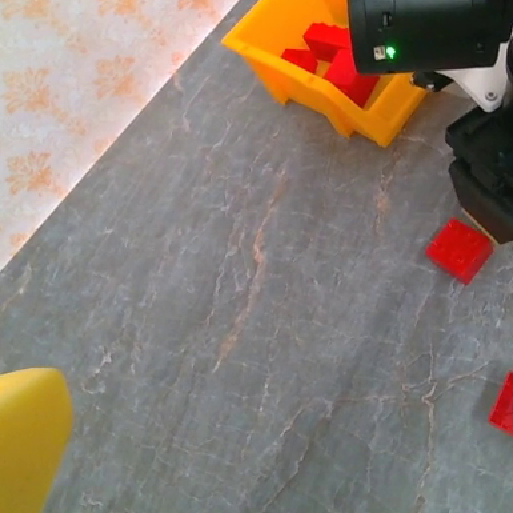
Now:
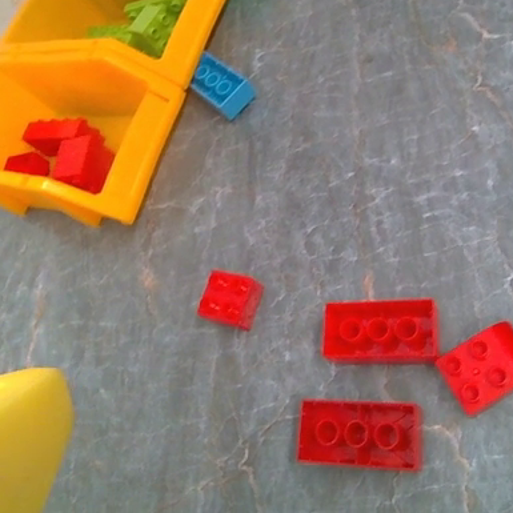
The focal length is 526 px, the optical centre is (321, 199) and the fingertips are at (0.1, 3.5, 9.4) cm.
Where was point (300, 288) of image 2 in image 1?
out of view
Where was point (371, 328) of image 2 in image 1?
out of view
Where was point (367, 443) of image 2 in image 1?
out of view
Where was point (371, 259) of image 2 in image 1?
out of view
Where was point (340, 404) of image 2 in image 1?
out of view
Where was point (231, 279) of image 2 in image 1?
[467, 232]
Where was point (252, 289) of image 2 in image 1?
[483, 249]
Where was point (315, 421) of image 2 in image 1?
out of view
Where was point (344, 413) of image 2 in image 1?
out of view
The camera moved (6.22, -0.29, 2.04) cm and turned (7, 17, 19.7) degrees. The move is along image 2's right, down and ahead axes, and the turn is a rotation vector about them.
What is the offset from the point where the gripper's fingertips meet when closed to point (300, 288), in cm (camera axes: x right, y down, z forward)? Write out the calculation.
Same point in image 1: out of view, so can't triangulate
Estimated depth ~ 34.6 cm
Right of the camera = (x - centre x) * depth / focal length = (300 - 321) * 34.6 / 526 = -1.4 cm
Down from the camera = (y - centre y) * depth / focal length = (288 - 199) * 34.6 / 526 = 5.9 cm
Offset = (right, down, depth) - fingertips = (-1.4, 5.9, 34.6) - (0.1, 3.5, 9.4) = (-1.5, 2.4, 25.2) cm
Is that point where the fingertips would close? no
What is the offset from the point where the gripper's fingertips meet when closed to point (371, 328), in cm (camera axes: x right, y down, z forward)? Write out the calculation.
Same point in image 1: out of view, so can't triangulate
Estimated depth ~ 29.6 cm
Right of the camera = (x - centre x) * depth / focal length = (371 - 321) * 29.6 / 526 = 2.8 cm
Down from the camera = (y - centre y) * depth / focal length = (328 - 199) * 29.6 / 526 = 7.3 cm
Offset = (right, down, depth) - fingertips = (2.8, 7.3, 29.6) - (0.1, 3.5, 9.4) = (2.7, 3.8, 20.2) cm
Is that point where the fingertips would close? no
